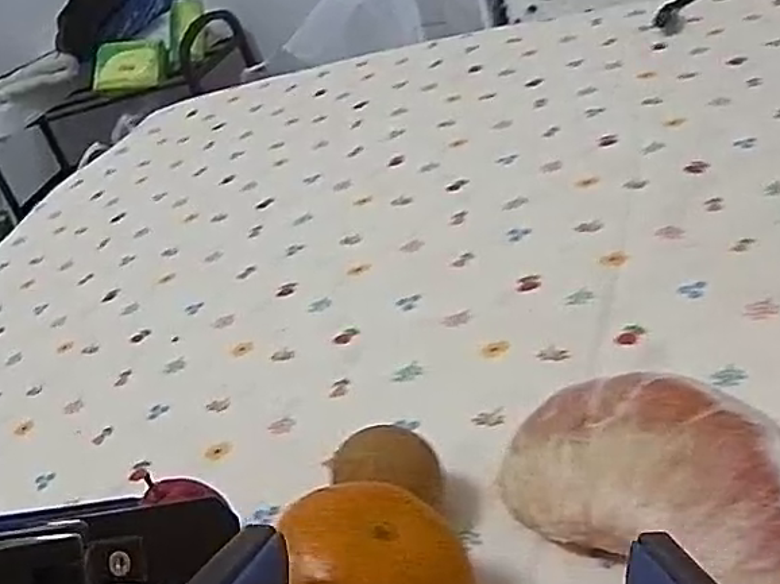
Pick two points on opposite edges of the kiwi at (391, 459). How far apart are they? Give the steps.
Physical size ≈ 2.4 cm
Edges: (339, 447), (442, 472)
Apparent size = √((442 − 339)² + (472 − 447)²) = 106 px
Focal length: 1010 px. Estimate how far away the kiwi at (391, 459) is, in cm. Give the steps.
Distance = focal length × physical size / apparent size = 1010 × 2.4 / 106 = 22.9 cm
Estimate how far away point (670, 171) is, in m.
0.32
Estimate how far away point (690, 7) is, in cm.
44.7
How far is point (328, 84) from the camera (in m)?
0.51
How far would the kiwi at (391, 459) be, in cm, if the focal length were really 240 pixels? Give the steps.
Distance = focal length × physical size / apparent size = 240 × 2.4 / 106 = 5.4 cm
